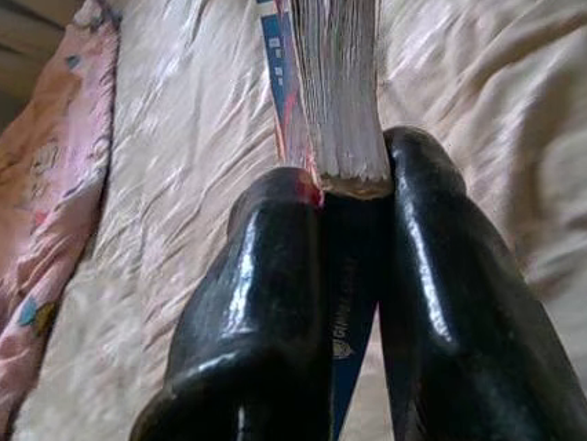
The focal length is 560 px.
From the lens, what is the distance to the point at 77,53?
48.36 inches

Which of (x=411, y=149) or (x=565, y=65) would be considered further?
(x=565, y=65)

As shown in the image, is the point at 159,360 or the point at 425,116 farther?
the point at 159,360

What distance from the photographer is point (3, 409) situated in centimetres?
86.9

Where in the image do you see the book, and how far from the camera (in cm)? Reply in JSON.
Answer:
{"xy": [327, 57], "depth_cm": 9.0}

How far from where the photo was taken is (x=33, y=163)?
1296mm

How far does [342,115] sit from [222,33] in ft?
2.354

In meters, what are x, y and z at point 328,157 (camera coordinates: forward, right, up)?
(0.080, 0.005, 0.009)

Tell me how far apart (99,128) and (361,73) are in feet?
3.203

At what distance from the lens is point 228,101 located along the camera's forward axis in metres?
0.681

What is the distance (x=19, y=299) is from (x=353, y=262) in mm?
992

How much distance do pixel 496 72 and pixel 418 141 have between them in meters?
0.313

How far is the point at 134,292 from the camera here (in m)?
0.716

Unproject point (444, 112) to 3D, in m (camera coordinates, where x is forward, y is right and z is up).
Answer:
(0.389, 0.108, 0.078)

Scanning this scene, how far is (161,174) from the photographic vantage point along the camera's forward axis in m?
0.772

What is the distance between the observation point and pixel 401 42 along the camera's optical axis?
461 mm

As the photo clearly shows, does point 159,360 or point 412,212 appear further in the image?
point 159,360

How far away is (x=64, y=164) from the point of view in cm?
109.4
